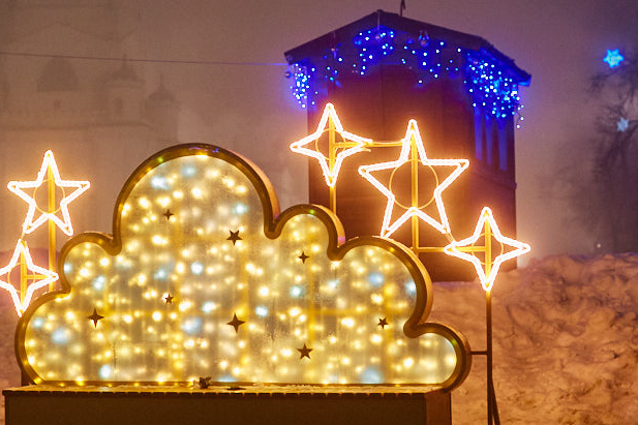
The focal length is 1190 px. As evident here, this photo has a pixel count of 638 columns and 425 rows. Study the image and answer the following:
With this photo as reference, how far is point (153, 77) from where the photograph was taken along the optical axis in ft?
222

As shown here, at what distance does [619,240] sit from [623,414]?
27866mm

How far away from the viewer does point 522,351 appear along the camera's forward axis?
15.2 meters

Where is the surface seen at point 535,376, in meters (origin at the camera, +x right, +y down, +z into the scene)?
(2.56, 1.94, 14.11)

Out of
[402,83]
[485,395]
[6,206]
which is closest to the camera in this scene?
[485,395]

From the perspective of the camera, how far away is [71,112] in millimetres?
65789

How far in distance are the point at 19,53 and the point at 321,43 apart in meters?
48.5

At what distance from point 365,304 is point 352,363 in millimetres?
571

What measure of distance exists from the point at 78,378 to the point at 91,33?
5690cm

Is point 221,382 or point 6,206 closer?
point 221,382

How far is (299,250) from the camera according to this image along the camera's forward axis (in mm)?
11570

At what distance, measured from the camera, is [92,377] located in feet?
39.9

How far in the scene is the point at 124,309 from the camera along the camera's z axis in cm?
1209

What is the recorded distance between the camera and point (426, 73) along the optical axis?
20.0 m

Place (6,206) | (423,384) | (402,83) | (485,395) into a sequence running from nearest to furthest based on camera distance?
1. (423,384)
2. (485,395)
3. (402,83)
4. (6,206)

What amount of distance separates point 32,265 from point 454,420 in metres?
4.94

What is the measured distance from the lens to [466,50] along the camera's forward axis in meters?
19.9

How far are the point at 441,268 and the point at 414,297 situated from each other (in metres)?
8.41

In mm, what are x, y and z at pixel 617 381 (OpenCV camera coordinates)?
(3327, 1876, 13253)

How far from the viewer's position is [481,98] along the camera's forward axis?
20.6 metres

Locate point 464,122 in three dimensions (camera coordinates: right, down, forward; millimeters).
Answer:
(2465, -1521, 20094)

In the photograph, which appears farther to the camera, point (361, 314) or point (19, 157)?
point (19, 157)

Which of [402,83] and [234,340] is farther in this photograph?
[402,83]
